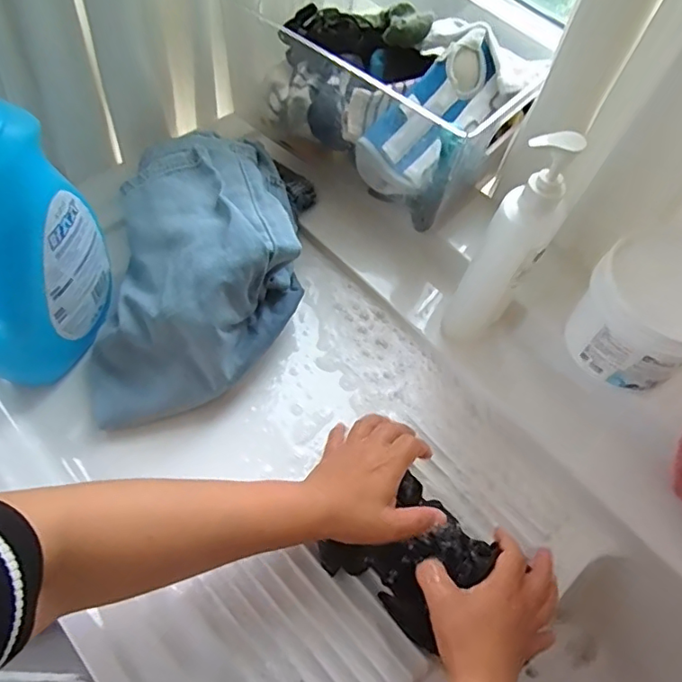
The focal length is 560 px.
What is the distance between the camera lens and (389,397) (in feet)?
1.95

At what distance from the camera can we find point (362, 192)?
0.72m

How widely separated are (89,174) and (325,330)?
36.2 centimetres

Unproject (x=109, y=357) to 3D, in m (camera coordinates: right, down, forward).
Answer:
(-0.227, 0.017, 0.533)

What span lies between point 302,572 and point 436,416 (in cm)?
21.6

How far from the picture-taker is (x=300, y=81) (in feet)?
2.24

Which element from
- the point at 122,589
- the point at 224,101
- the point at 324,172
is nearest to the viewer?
the point at 122,589

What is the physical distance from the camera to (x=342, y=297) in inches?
26.12

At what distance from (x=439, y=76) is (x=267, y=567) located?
1.783 ft

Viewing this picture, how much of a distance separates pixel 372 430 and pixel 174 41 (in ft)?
1.70

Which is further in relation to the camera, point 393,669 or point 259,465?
point 259,465

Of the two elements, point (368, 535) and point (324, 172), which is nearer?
point (368, 535)

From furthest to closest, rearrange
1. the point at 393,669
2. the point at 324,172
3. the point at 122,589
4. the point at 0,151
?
the point at 324,172 → the point at 393,669 → the point at 0,151 → the point at 122,589

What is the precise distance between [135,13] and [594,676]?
2.916 feet

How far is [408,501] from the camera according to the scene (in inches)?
18.66

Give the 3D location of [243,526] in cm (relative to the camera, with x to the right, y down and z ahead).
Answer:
(-7.1, 13.4, 38.8)

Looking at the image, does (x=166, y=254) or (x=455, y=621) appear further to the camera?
(x=166, y=254)

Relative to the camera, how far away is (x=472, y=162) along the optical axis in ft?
2.00

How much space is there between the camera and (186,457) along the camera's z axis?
542 mm

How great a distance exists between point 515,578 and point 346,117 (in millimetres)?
499

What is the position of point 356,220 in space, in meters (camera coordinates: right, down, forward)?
(0.018, -0.153, 0.734)

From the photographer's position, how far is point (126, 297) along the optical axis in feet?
1.80

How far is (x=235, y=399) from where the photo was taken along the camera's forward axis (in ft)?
1.86
